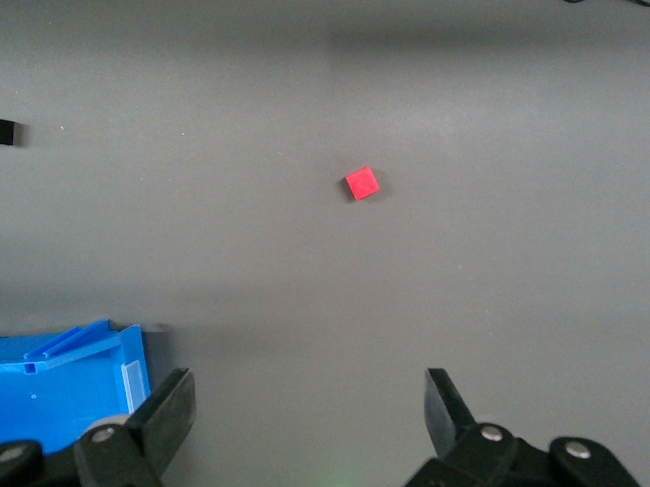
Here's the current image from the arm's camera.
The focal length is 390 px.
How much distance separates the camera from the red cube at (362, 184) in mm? 542
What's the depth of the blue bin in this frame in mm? 628
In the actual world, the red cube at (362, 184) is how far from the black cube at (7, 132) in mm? 520
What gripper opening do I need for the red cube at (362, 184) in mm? 36
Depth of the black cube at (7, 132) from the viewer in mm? 567
